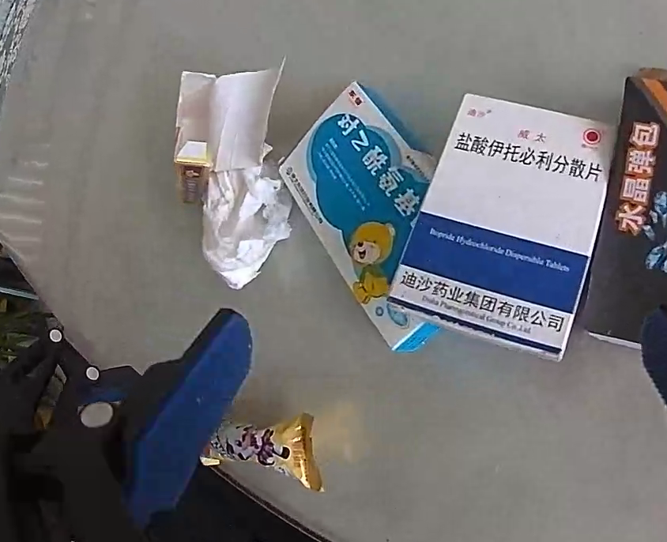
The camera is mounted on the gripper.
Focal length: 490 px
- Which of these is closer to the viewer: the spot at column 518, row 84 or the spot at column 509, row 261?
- The spot at column 509, row 261, by the look of it.
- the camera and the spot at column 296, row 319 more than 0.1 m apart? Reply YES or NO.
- YES
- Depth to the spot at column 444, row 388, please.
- 0.207 m or so.
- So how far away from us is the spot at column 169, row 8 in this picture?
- Depth: 0.372 m.
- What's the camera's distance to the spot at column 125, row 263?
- Close to 0.380 m.
